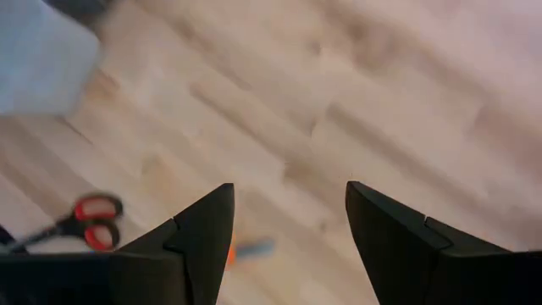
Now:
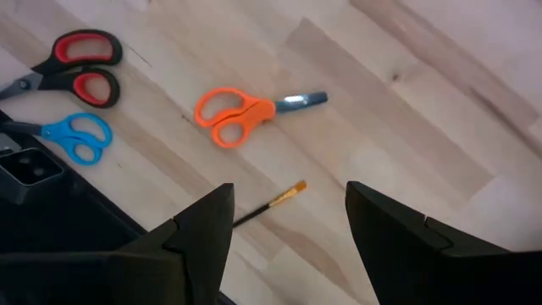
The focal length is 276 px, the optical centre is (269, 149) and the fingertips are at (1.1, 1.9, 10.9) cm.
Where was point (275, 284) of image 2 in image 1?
out of view
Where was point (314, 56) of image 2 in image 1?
[264, 213]
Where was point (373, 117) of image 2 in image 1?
[312, 259]
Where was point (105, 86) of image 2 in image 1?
[108, 235]
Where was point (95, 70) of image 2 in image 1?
[102, 222]
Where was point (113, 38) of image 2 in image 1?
[117, 200]
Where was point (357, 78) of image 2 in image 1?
[296, 229]
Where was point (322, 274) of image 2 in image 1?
out of view
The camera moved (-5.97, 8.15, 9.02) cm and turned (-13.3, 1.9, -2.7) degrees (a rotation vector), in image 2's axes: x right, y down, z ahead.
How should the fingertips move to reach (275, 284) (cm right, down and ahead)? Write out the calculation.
Match in image 1: out of view, so can't triangulate
Depth by eye ≈ 30.7 cm
Right of the camera = (x - centre x) · depth / focal length = (275 - 269) · 30.7 / 276 = 0.7 cm
Down from the camera = (y - centre y) · depth / focal length = (284 - 149) · 30.7 / 276 = 15.0 cm
From the fingertips = (right, down, depth) - fingertips = (0.7, 15.0, 30.7) - (1.1, 1.9, 10.9) = (-0.4, 13.1, 19.8) cm
If I closed now, would that point be between the fingertips? no
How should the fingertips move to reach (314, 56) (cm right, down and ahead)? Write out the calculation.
Match in image 1: (264, 213)
Lens distortion: small
Corrected for the turn = (264, 213) rotated by (13.3, -1.9, 2.7) degrees = (254, 147)
Shift in y = 147 - 56 = 91 px
Pixels from centre = 147 - 149 = -2 px
Depth = (focal length · move down - pixels from centre · move ahead) / shift = (276 · 8.15 - (-2) · 9.02) / 91 = (2249.4 - (-18.04)) / 91 = 2267.44 / 91 = 24.9 cm
Right of the camera = (x - centre x) · depth / focal length = (314 - 269) · 24.9 / 276 = 4.1 cm
Down from the camera = (y - centre y) · depth / focal length = (56 - 149) · 24.9 / 276 = -8.4 cm
From the fingertips = (right, down, depth) - fingertips = (4.1, -8.4, 24.9) - (1.1, 1.9, 10.9) = (3.0, -10.3, 14.0) cm
If I closed now, would that point be between the fingertips? no
